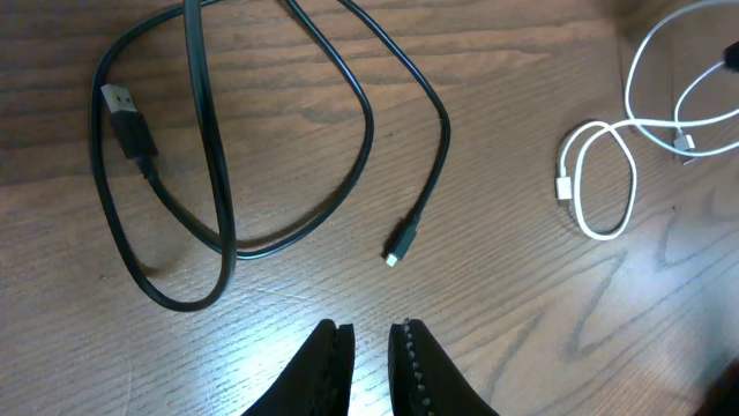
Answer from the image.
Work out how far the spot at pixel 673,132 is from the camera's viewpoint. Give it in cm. 36.3
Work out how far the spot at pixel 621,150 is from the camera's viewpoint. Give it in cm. 32.9
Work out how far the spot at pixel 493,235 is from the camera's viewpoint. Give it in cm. 26.5
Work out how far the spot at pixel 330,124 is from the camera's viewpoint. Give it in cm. 21.7
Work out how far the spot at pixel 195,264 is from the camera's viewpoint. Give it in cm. 18.5
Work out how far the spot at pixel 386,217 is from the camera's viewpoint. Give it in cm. 23.0
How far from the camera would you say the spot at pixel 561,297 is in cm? 29.3
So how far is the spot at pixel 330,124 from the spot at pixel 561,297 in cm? 22.3
